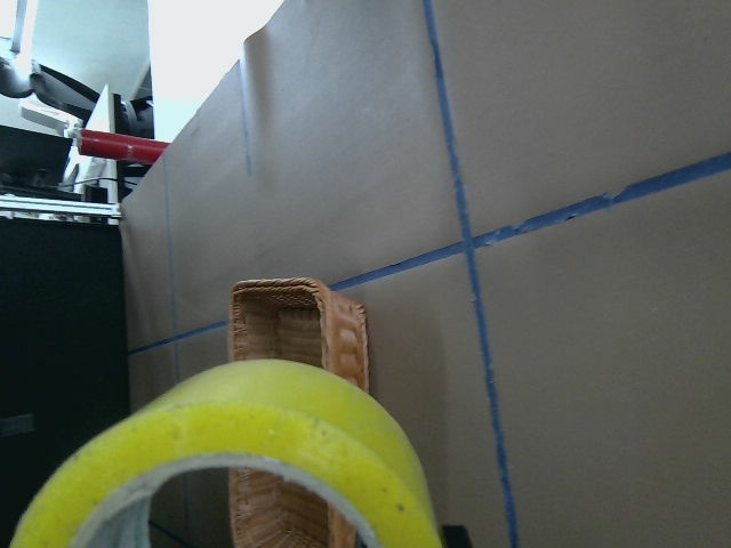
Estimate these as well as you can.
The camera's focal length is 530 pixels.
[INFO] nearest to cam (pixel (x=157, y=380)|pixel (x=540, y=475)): pixel (x=540, y=475)
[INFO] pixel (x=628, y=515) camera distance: 0.340 meters
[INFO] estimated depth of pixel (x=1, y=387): 1.239 meters
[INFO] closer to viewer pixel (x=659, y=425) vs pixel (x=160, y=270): pixel (x=659, y=425)
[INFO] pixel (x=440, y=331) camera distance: 0.478 meters
